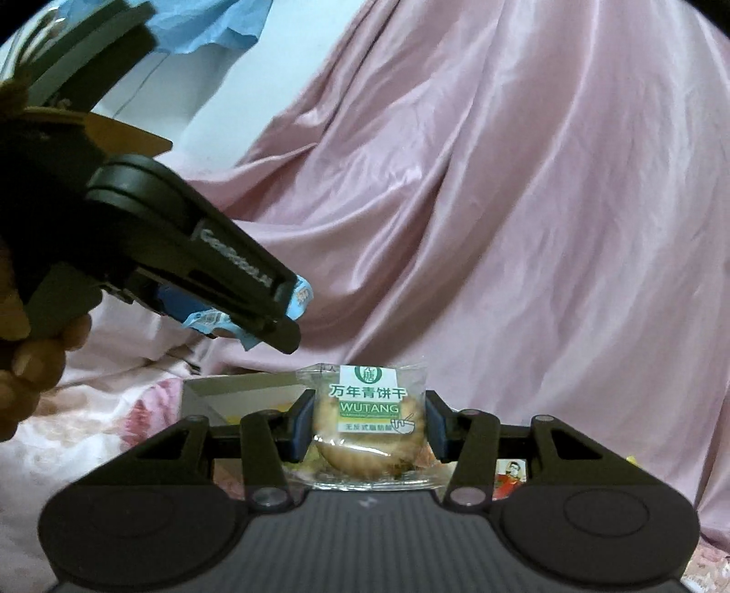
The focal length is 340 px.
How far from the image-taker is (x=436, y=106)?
472mm

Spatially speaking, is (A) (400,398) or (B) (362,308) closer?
(A) (400,398)

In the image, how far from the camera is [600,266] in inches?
14.33

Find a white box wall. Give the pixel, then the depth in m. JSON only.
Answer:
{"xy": [237, 388], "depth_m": 0.268}

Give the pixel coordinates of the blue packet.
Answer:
[301,297]

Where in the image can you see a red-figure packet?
[509, 475]

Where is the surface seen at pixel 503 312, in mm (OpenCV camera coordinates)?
(191, -5, 455)

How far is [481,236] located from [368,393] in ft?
1.360

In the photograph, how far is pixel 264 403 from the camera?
0.972 feet

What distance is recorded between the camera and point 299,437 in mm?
95

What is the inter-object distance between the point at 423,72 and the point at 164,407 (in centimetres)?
62.9

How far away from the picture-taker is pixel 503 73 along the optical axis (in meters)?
0.364

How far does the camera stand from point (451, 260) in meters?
0.451

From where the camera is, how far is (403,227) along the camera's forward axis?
408 millimetres

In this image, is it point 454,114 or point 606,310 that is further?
point 454,114

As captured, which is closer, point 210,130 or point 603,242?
point 603,242

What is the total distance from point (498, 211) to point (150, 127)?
1.286 m

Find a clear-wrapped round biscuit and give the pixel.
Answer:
[370, 424]

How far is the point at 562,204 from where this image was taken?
436mm

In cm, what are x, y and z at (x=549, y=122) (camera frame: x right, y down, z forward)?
(30.2, -32.5, 43.8)

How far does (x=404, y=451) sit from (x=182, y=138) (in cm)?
148.5
